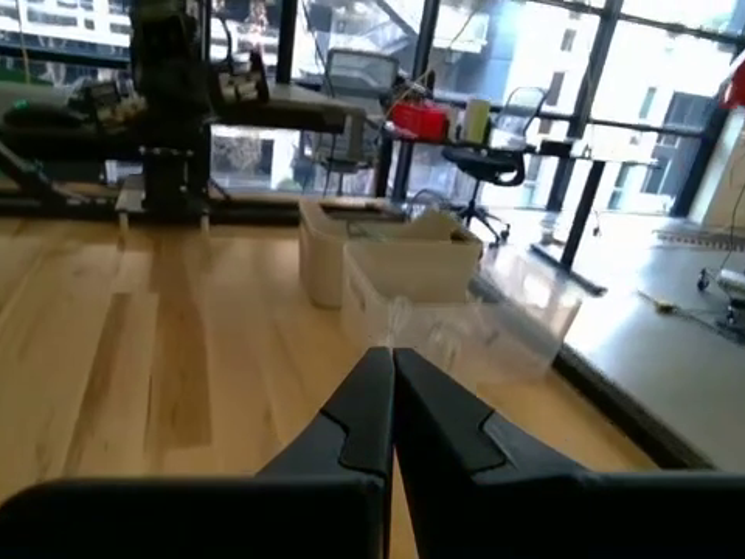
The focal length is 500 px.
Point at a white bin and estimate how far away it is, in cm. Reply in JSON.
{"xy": [413, 308], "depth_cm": 38.7}
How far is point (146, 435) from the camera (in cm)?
33.0
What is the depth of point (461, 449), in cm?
6.3
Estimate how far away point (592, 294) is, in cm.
295.6
